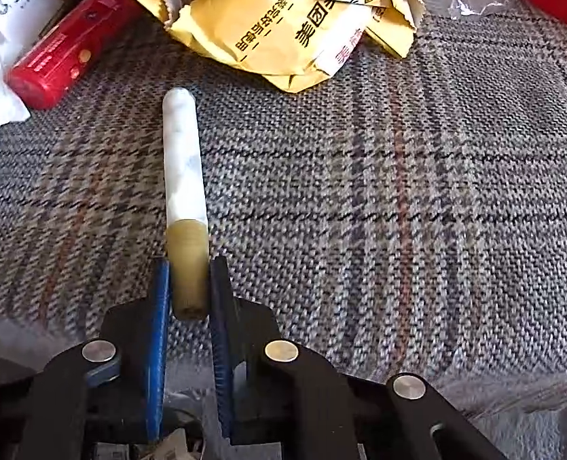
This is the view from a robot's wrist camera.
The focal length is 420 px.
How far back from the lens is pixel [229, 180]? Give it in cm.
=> Looks like 15.4 cm.
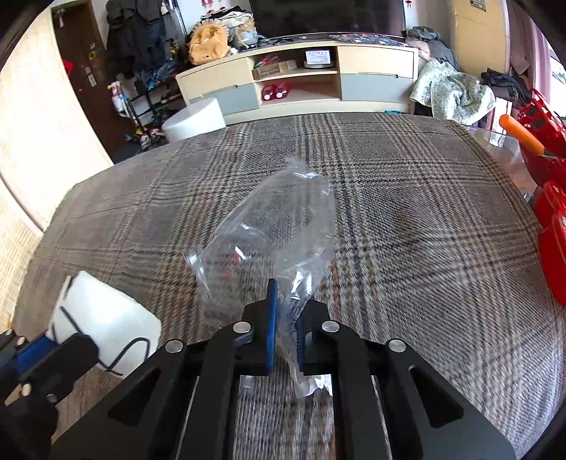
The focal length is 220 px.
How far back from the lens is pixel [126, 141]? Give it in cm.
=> Looks like 168.7 cm.
